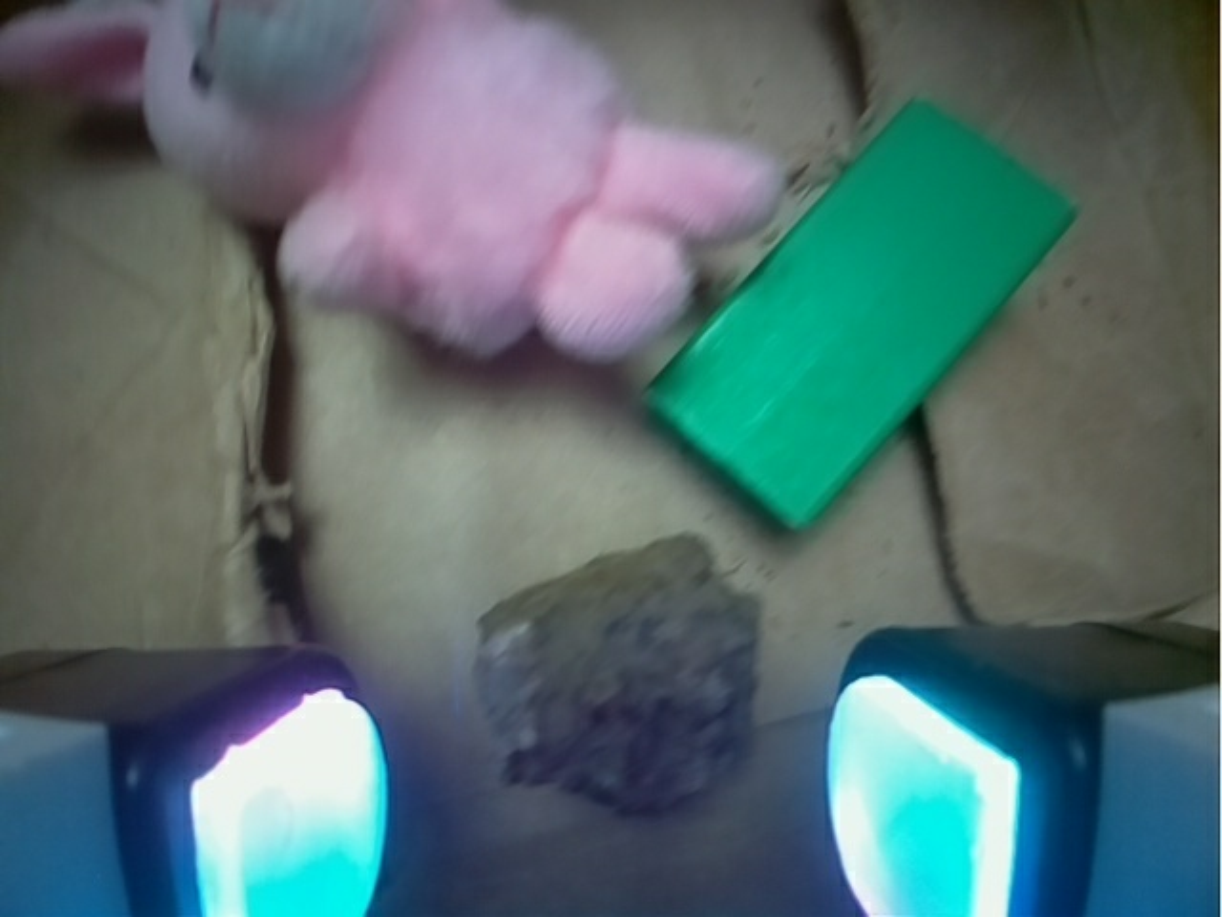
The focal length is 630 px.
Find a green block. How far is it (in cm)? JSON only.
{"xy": [829, 344], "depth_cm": 8.6}
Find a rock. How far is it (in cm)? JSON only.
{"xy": [617, 667], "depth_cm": 7.2}
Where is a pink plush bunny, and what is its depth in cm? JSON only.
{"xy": [461, 170], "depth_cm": 7.2}
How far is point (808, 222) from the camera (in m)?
0.088
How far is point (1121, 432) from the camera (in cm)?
10.0
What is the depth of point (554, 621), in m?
0.072
